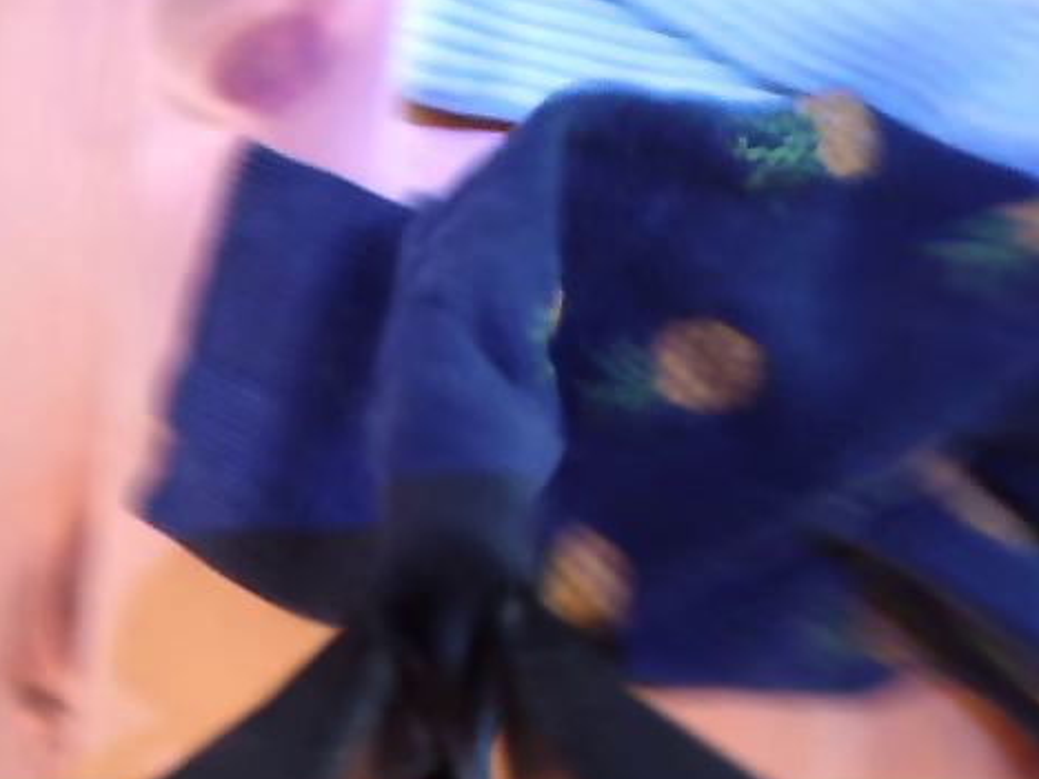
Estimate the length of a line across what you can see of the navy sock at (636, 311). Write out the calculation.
True size ~ 9.7 cm
Edges: (627, 669), (643, 95)
Size in the image = sqrt((643 - 627)**2 + (669 - 95)**2) = 574 px
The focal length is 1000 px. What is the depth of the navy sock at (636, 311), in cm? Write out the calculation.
Depth = focal length * true size / size in the image = 1000 * 9.7 / 574 = 16.9 cm
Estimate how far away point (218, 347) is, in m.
0.202
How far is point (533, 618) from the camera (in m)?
0.117
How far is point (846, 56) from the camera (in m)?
0.175
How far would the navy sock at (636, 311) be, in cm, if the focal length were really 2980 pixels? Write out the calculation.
Depth = focal length * true size / size in the image = 2980 * 9.7 / 574 = 50.4 cm
